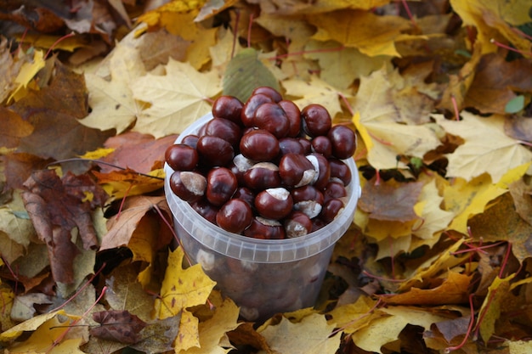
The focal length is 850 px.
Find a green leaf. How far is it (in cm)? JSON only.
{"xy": [246, 75], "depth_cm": 80.7}
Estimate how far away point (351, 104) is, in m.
0.838
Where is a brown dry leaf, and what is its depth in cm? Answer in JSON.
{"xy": [62, 216], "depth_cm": 72.2}
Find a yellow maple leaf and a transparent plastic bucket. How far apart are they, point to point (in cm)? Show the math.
Yellow maple leaf: at (361, 30), depth ≈ 88.0 cm
Transparent plastic bucket: at (261, 259), depth ≈ 64.8 cm
Offset in the image plane ≈ 23.8 cm
Depth offset = 88.0 - 64.8 = 23.2 cm
Total distance = √(offset in the image plane² + depth offset²) = √(23.8² + 23.2²) = 33.2 cm
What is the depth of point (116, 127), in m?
0.795
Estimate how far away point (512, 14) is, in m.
0.883
